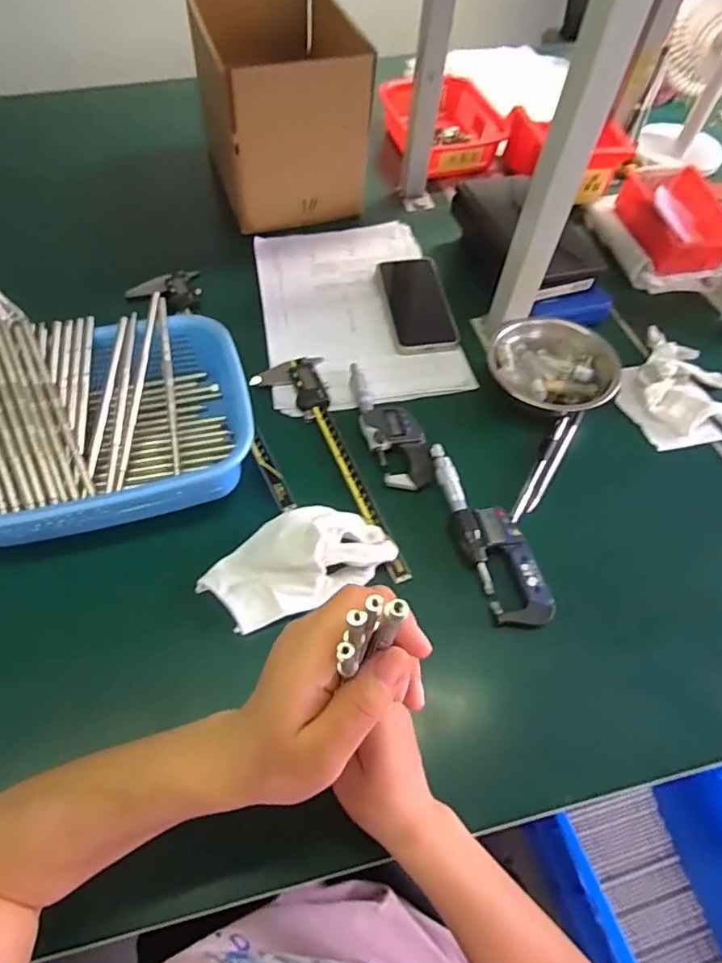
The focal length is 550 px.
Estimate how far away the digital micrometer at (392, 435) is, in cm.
56.4
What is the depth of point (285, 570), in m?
0.453
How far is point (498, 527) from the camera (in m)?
0.482
